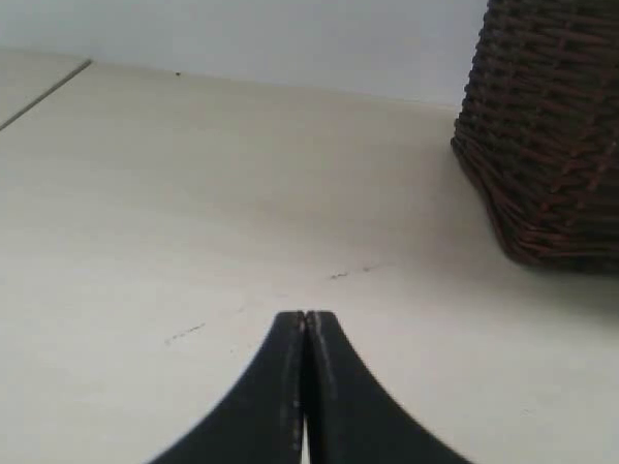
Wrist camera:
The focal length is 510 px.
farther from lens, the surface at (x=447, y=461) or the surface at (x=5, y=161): the surface at (x=5, y=161)
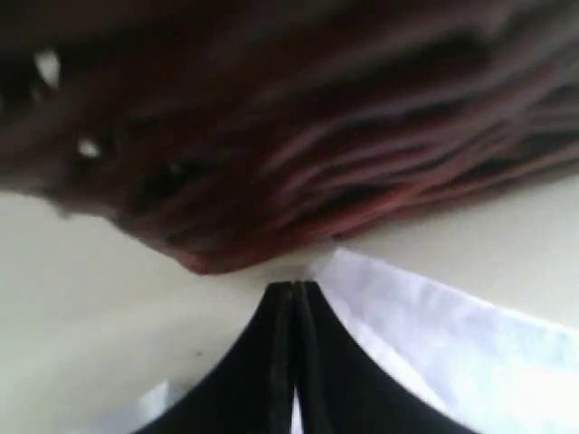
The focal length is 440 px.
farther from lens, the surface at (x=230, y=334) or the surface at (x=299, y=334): the surface at (x=230, y=334)
